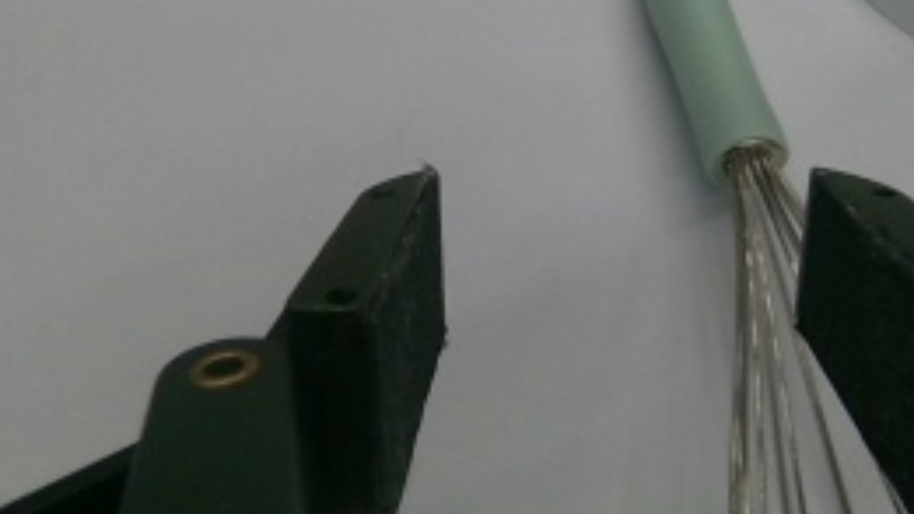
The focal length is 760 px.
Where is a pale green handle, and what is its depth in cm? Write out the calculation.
Location: (688, 12)
Edge pixels: (666, 53), (735, 28)
Apparent size = sqrt((735 - 666)^2 + (53 - 28)^2) = 73 px
True size ≈ 2.1 cm
Distance = focal length * true size / apparent size = 760 * 2.1 / 73 = 21.9 cm
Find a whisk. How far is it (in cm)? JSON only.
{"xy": [737, 127], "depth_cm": 19.4}
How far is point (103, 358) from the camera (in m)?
0.17
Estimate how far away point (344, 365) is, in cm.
7.2
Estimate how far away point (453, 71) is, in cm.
23.3
